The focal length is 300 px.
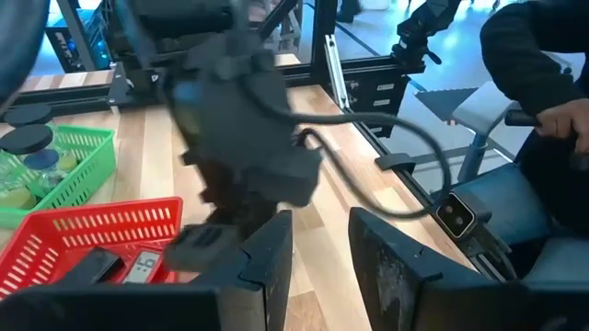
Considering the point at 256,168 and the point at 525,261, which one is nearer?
the point at 256,168

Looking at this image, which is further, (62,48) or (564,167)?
(62,48)

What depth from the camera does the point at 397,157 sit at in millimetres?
469

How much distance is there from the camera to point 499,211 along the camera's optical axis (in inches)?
27.29

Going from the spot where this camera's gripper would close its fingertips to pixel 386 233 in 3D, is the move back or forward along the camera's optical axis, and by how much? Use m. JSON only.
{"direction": "back", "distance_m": 0.027}

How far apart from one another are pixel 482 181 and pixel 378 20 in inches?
139.49

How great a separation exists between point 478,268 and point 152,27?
39.3 centimetres

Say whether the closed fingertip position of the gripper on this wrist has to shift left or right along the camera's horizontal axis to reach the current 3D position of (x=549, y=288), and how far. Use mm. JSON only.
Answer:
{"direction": "right", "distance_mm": 20}

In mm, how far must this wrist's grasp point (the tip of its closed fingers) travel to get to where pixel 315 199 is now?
298

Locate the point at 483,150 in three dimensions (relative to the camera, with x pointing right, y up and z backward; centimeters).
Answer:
(57.2, 5.5, -90.3)

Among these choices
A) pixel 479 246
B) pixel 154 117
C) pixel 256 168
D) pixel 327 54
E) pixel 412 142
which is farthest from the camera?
pixel 412 142

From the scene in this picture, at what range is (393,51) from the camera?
2.454ft

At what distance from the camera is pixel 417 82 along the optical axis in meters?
2.632

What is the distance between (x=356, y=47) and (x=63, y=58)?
240.5cm

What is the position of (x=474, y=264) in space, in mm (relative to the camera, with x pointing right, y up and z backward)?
(204, -110, -338)

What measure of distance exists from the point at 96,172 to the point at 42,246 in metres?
0.118

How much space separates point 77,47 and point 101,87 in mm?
1415

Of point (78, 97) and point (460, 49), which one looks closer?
point (78, 97)

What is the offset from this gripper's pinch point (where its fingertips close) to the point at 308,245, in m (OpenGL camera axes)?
(0.004, -0.072, -0.241)

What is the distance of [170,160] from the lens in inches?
17.97

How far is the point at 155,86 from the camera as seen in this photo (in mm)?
568

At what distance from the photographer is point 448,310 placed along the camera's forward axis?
0.050m

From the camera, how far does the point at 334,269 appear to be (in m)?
0.328

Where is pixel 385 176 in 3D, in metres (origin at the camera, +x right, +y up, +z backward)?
(0.133, -0.012, -0.447)

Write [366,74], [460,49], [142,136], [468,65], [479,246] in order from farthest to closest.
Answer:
[460,49]
[468,65]
[366,74]
[142,136]
[479,246]

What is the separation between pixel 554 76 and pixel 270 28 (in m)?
0.505

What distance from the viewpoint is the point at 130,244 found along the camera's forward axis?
1.113ft
